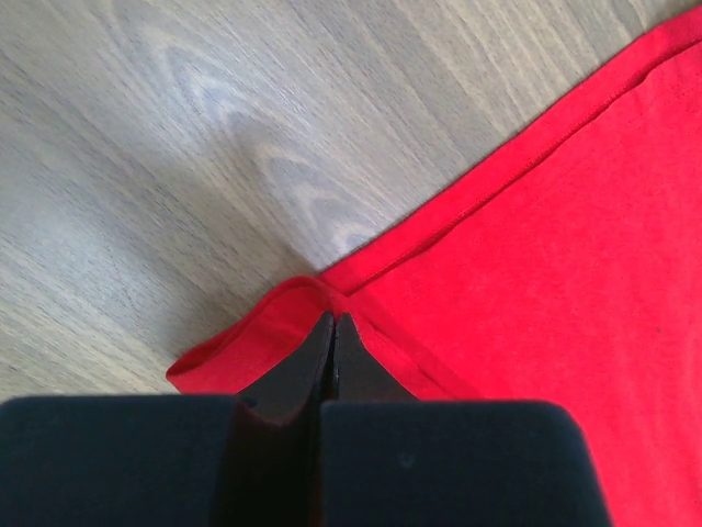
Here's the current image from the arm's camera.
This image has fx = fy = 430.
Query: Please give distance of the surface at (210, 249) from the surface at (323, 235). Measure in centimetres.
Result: About 4.6 cm.
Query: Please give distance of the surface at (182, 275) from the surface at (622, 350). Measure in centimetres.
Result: About 23.5 cm.
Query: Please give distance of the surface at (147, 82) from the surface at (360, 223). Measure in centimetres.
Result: About 9.5 cm.
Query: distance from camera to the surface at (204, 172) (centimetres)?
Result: Depth: 16.2 cm.
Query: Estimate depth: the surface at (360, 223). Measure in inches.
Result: Somewhere near 7.2 in.
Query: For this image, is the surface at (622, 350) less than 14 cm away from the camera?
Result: No.
